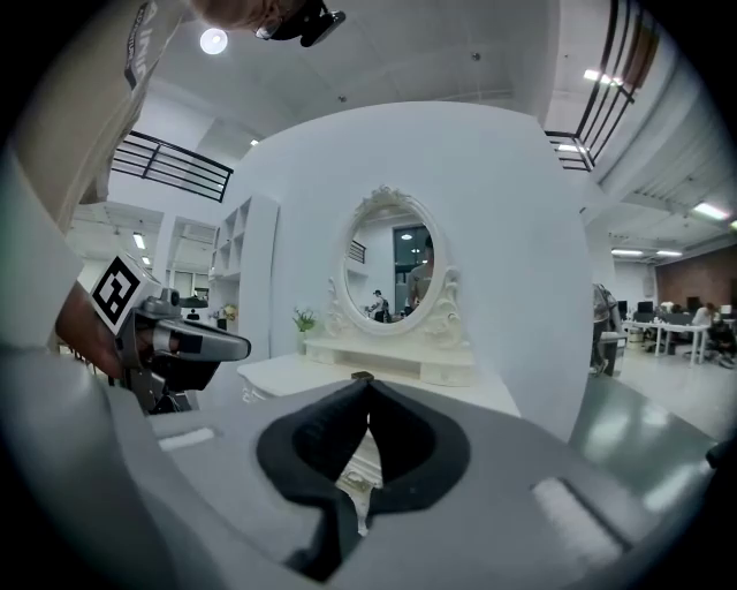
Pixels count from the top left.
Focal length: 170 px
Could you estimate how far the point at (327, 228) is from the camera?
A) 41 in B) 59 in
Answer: A) 41 in
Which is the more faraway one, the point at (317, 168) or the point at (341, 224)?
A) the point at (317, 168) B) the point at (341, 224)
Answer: A) the point at (317, 168)
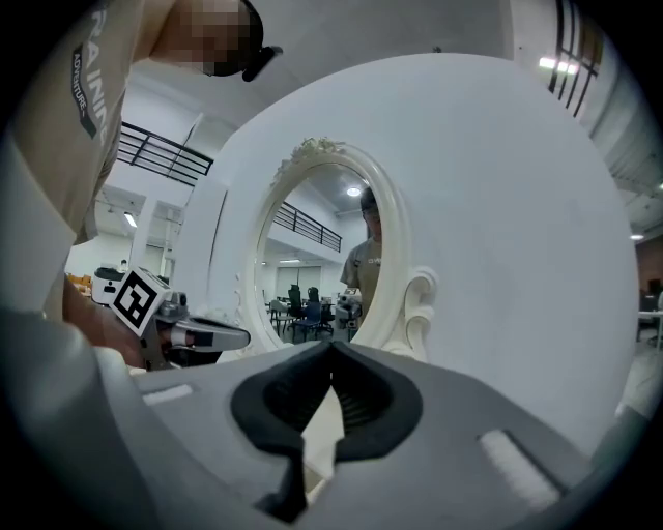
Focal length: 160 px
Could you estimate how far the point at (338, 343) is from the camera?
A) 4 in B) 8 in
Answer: A) 4 in
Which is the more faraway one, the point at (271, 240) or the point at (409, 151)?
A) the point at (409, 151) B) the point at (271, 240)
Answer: B) the point at (271, 240)
